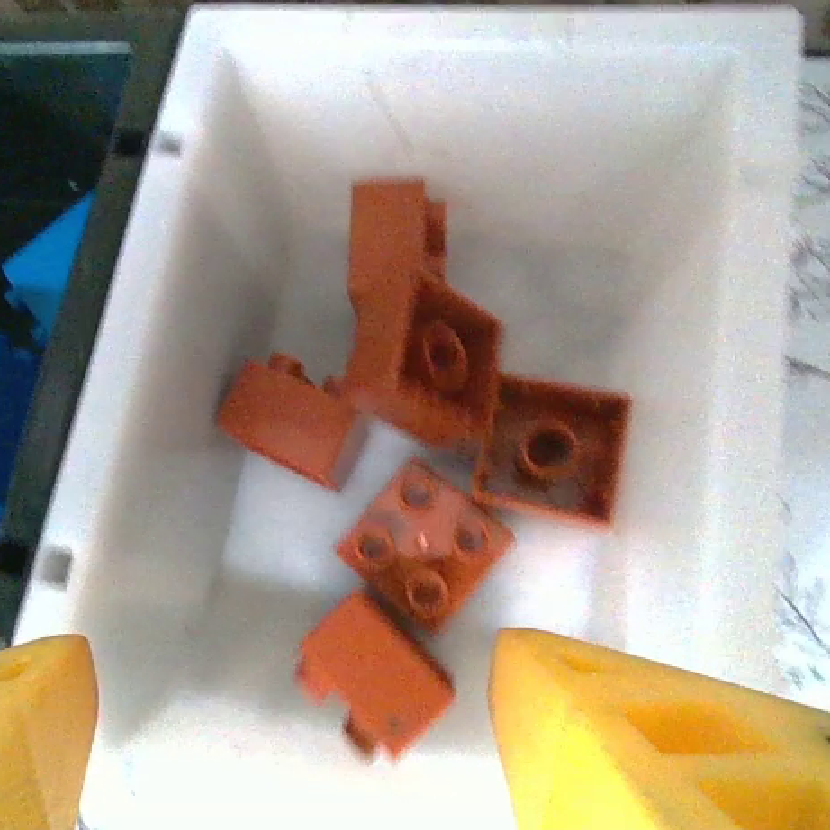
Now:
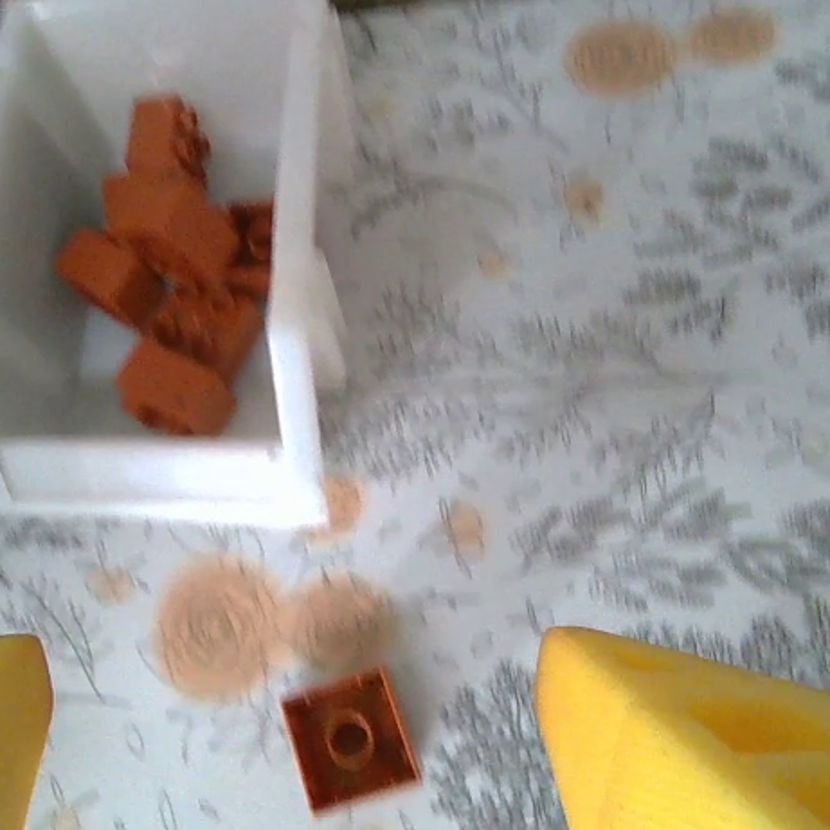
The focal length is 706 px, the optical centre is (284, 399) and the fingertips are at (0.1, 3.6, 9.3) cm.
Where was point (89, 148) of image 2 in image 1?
[280, 244]
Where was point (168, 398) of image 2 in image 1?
[379, 719]
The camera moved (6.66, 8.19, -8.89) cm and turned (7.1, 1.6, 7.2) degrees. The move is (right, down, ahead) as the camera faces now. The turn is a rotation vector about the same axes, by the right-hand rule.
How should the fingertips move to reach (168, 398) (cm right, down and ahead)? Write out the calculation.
Match in image 1: (379, 719)
Lens distortion: small
Corrected for the turn = (379, 719) rotated by (-7.1, -1.6, -7.2) degrees = (412, 815)
Parallax in y = 815 - 398 = 417 px
Pixels from centre = 815 - 399 = 416 px
Depth = (focal length * move down - pixels from centre * move ahead) / parallax = (706 * 8.19 - 416 * (-8.89)) / 417 = (5782.14 - (-3698.24)) / 417 = 9480.38 / 417 = 22.7 cm
Right of the camera = (x - centre x) * depth / focal length = (168 - 284) * 22.7 / 706 = -3.7 cm
Down from the camera = (y - centre y) * depth / focal length = (398 - 399) * 22.7 / 706 = 0.0 cm
From the fingertips = (right, down, depth) - fingertips = (-3.7, 0.0, 22.7) - (0.1, 3.6, 9.3) = (-3.8, -3.6, 13.4) cm
Between the fingers? no
